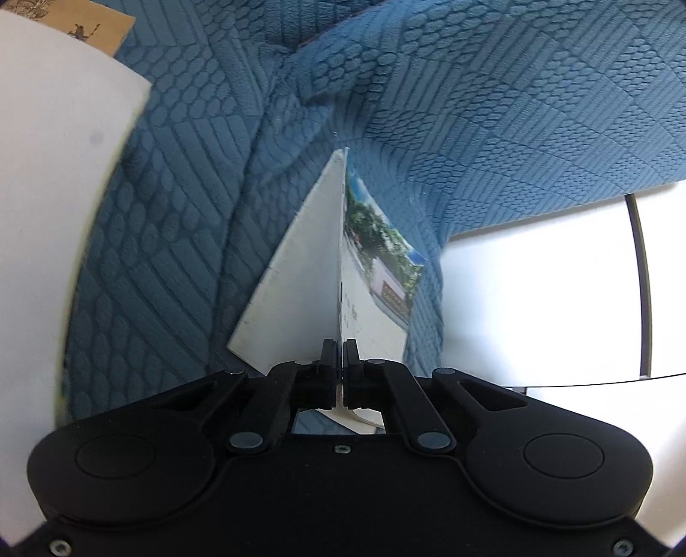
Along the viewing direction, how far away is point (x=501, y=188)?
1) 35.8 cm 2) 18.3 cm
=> 1) 35.8 cm
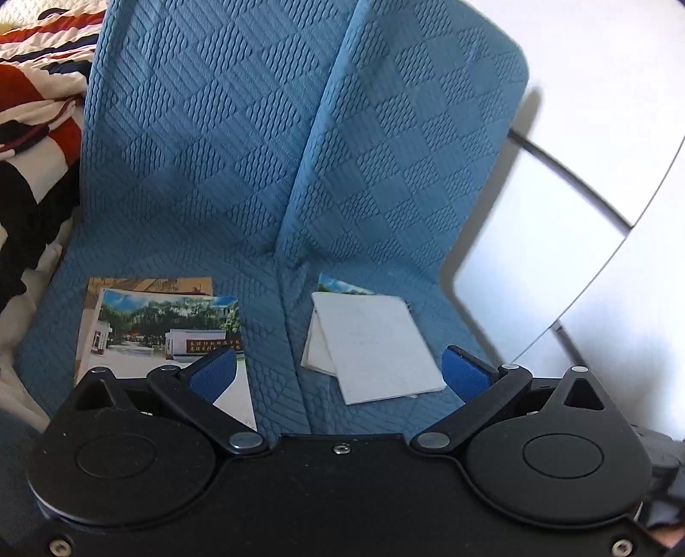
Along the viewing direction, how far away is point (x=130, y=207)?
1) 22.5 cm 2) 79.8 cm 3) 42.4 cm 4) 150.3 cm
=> 3) 42.4 cm
